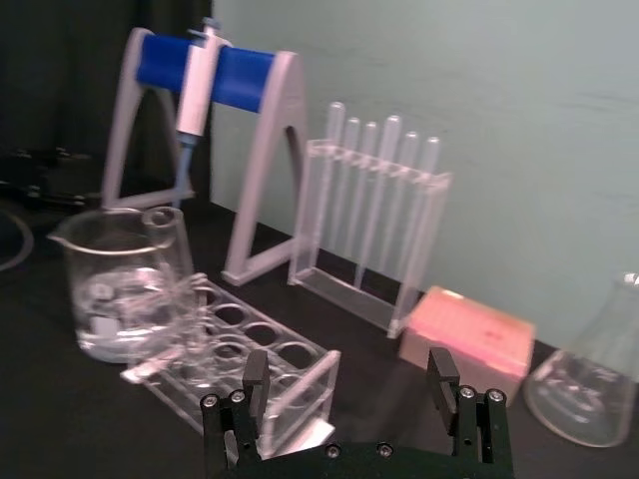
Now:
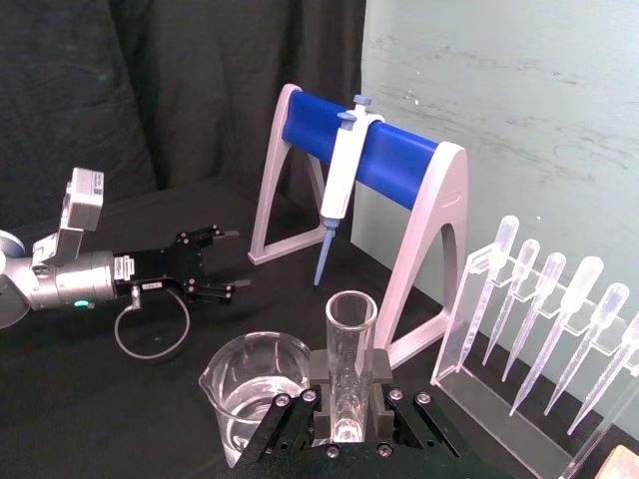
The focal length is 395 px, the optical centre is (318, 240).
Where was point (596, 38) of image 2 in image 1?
[391, 30]
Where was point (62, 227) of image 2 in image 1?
out of view
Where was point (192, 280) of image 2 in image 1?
[35, 187]
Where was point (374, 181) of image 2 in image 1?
[228, 96]
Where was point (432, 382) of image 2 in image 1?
[289, 281]
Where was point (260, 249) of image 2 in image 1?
[113, 199]
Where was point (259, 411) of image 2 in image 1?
[121, 302]
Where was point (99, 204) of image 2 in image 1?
out of view
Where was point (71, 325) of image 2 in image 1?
out of view
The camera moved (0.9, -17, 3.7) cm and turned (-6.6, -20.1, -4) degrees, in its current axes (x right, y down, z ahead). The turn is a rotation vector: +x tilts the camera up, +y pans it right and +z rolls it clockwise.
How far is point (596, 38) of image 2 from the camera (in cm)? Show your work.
Same point in image 1: (391, 30)
Lens distortion: small
Corrected for the turn = (391, 30) rotated by (6.6, 20.1, 4) degrees = (586, -60)
Disparity in y = -60 - 38 = -98 px
Pixels from centre = -60 - 240 = -300 px
Depth = (focal length · move down - pixels from centre · move ahead) / disparity = (395 · (-17) - (-300) · 3.7) / (-98) = (-6715 - (-1110)) / (-98) = -5605 / (-98) = 57.2 cm
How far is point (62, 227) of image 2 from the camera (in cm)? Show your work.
Same point in image 1: out of view, so can't triangulate
Depth by eye ≈ 34.5 cm
